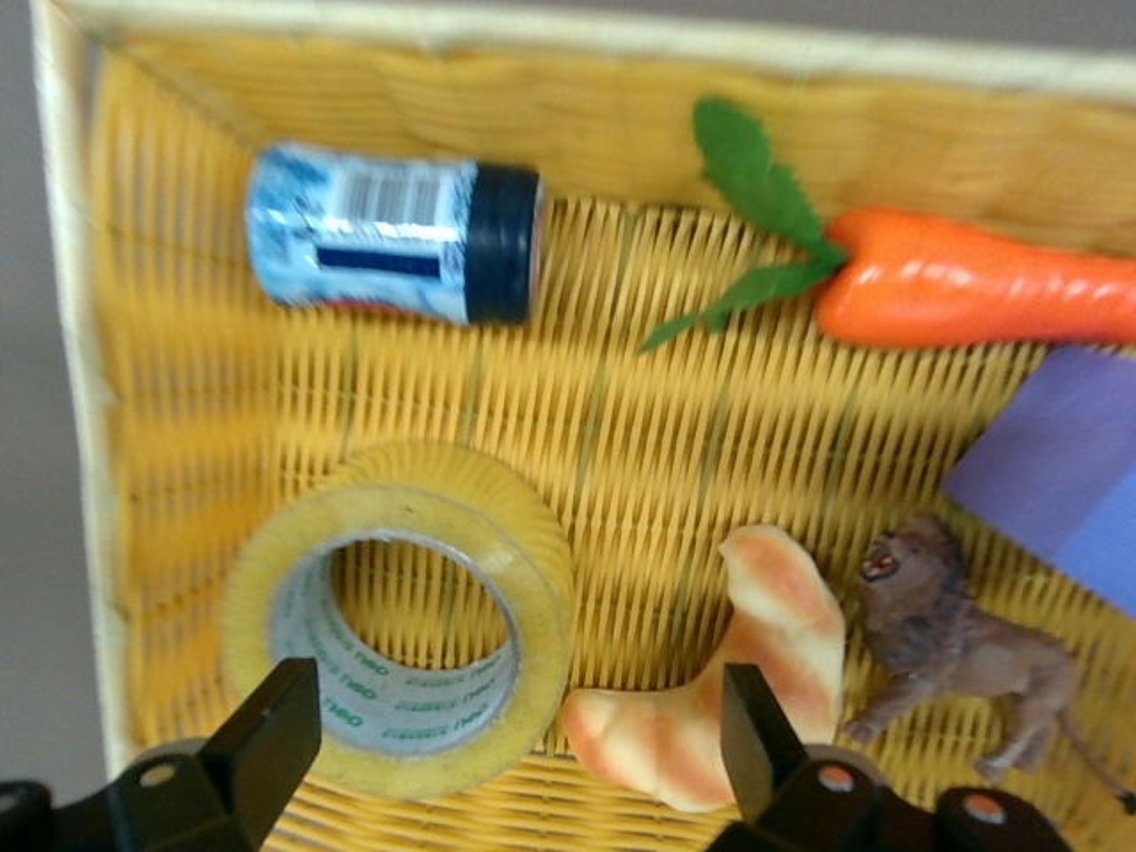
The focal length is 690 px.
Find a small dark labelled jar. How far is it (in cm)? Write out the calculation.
Position in the image: (391, 236)
Edges: (245, 221), (538, 248)
Size in the image = sqrt((538 - 245)^2 + (248 - 221)^2) = 294 px
Physical size: about 8.0 cm
Distance from the camera = focal length * physical size / size in the image = 690 * 8.0 / 294 = 18.8 cm
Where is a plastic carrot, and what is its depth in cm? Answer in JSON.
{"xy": [978, 279], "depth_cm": 20.0}
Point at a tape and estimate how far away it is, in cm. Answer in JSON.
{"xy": [405, 613], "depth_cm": 27.2}
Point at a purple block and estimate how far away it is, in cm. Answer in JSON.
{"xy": [1065, 471], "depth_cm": 19.7}
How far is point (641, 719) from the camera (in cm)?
25.5
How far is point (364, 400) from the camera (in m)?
0.252
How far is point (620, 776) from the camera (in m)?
0.253
